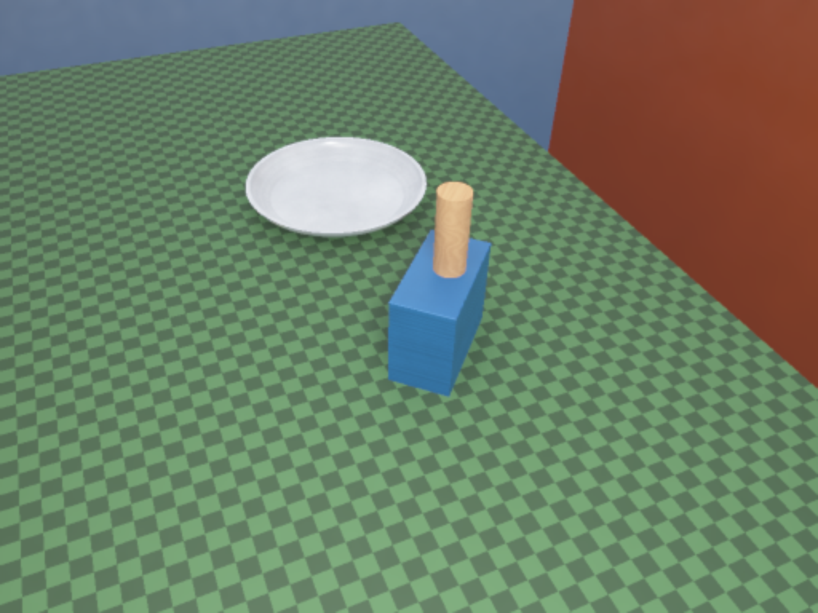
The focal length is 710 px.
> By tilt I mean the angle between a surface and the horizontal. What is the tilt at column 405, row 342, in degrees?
90
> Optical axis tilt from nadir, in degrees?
48
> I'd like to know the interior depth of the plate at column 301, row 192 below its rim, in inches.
0.6
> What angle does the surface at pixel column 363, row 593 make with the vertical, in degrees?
90
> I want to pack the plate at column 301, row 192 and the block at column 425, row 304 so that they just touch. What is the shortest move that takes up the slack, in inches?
3.3
